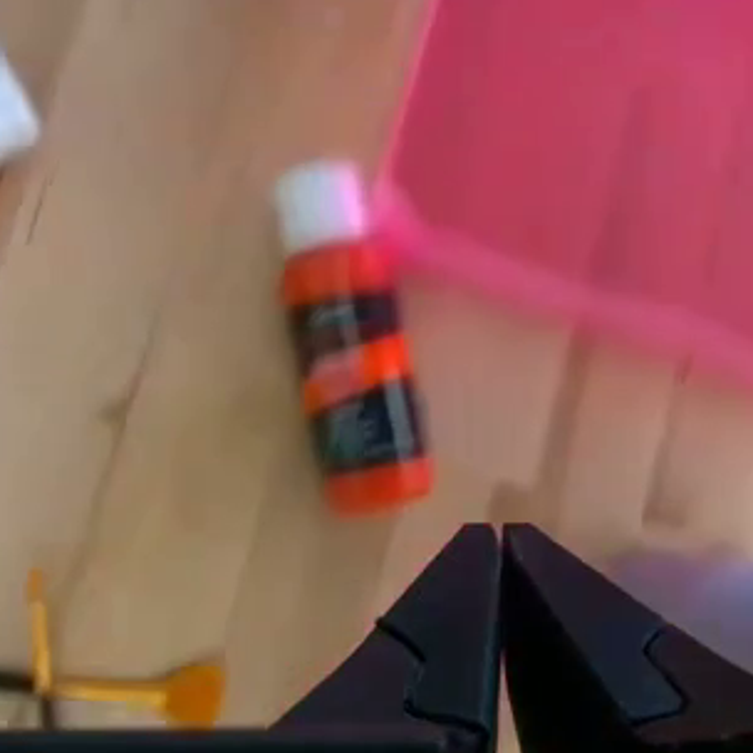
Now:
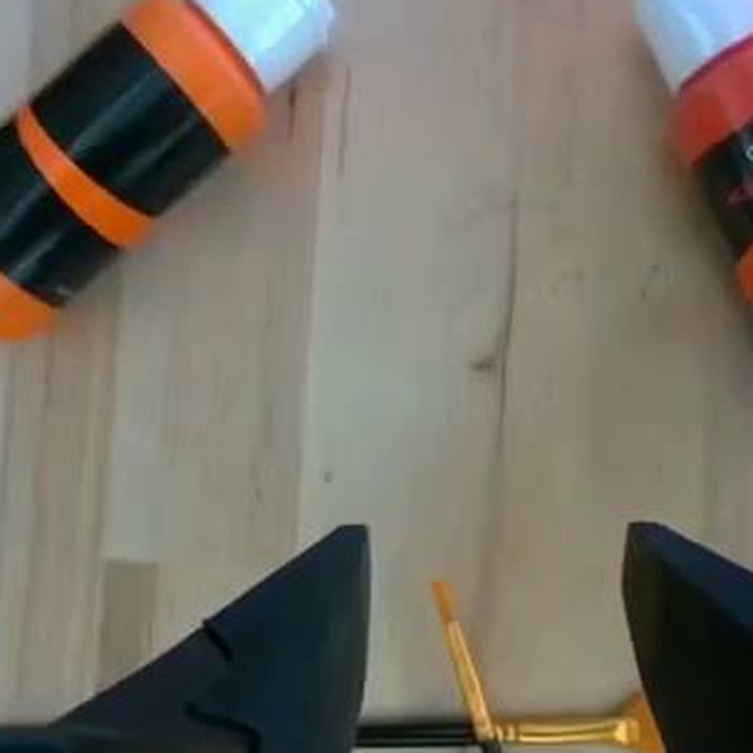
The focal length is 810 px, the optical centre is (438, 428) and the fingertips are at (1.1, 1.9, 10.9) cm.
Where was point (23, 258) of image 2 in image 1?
out of view
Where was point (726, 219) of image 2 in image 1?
[302, 353]
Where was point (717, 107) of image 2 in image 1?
[307, 280]
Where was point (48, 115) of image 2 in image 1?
out of view
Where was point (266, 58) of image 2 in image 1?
out of view
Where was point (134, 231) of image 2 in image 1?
out of view
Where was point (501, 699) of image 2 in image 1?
[67, 663]
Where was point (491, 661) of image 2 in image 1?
[65, 634]
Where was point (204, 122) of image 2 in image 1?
out of view
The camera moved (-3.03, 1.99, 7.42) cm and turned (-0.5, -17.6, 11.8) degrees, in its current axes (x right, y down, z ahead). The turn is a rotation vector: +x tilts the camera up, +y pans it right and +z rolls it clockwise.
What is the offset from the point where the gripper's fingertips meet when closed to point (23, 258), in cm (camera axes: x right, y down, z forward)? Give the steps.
Same point in image 1: out of view, so can't triangulate
Depth by eye ≈ 15.7 cm
Right of the camera = (x − centre x) × depth / focal length = (23 − 438) × 15.7 / 810 = -8.0 cm
Down from the camera = (y − centre y) × depth / focal length = (258 − 428) × 15.7 / 810 = -3.3 cm
From the fingertips = (right, down, depth) − fingertips = (-8.0, -3.3, 15.7) − (1.1, 1.9, 10.9) = (-9.1, -5.2, 4.8) cm
Would closing now pinch that exact spot? no
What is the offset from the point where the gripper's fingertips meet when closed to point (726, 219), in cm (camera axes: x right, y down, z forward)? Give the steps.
Same point in image 1: (302, 353)
Lens distortion: small
With the camera's turn undone = (302, 353) rotated by (0.5, 17.6, -11.8) degrees = (538, 350)
Parallax in x = 538 − 726 = -188 px
Pixels from centre = 538 − 438 = 100 px
Depth = (focal length × move right − pixels from centre × move ahead) / parallax = (810 × (-3.03) − 100 × 7.42) / (-188) = (-2454.3 − 742) / (-188) = -3196.3 / (-188) = 17.0 cm
Right of the camera = (x − centre x) × depth / focal length = (726 − 438) × 17.0 / 810 = 6.0 cm
Down from the camera = (y − centre y) × depth / focal length = (219 − 428) × 17.0 / 810 = -4.4 cm
From the fingertips = (right, down, depth) − fingertips = (6.0, -4.4, 17.0) − (1.1, 1.9, 10.9) = (4.9, -6.3, 6.1) cm
Would closing now pinch that exact spot? no
